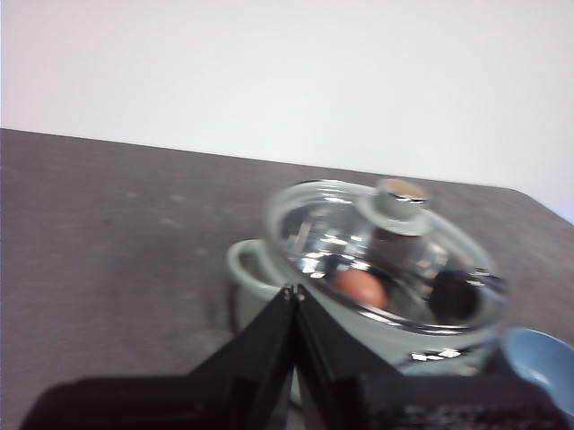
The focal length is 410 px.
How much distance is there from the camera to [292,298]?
11.8cm

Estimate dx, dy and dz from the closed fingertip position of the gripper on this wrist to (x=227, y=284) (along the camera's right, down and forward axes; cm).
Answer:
(-8.0, 5.6, 35.9)

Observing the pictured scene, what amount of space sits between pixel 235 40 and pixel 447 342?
63.8cm

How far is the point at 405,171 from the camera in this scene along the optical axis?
3.334ft

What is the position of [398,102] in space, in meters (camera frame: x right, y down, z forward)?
(0.232, -0.251, 0.902)

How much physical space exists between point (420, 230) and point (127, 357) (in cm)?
28.6

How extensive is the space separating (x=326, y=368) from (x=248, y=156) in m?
0.814

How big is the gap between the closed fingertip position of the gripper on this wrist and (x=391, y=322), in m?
0.181

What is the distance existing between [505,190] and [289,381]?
3.833 ft

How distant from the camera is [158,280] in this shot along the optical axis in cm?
46.7

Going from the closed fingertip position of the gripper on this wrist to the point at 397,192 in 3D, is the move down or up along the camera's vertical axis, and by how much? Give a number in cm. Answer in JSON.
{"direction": "up", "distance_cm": 4.8}

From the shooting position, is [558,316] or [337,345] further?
[558,316]

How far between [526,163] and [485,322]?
957 millimetres

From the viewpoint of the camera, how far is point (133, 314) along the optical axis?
41.5 cm

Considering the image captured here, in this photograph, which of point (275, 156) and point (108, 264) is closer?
point (108, 264)

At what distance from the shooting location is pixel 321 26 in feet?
2.516

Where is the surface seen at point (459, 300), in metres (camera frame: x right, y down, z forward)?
(0.168, 0.086, 0.413)

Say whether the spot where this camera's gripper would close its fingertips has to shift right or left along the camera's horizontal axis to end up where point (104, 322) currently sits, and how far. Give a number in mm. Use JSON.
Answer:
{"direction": "left", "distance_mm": 183}

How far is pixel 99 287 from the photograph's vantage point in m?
0.435

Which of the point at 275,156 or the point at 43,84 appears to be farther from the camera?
the point at 275,156

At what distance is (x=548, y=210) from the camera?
3.462 ft

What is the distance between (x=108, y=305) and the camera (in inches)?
16.37

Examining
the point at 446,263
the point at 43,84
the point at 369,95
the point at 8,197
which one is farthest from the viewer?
the point at 369,95

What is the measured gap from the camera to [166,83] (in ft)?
2.445

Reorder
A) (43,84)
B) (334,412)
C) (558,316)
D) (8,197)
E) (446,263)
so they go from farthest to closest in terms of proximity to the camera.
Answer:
(43,84) > (558,316) > (8,197) > (446,263) > (334,412)

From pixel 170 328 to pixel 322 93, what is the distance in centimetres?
59.4

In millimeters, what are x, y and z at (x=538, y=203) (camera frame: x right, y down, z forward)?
(653, -32, 1091)
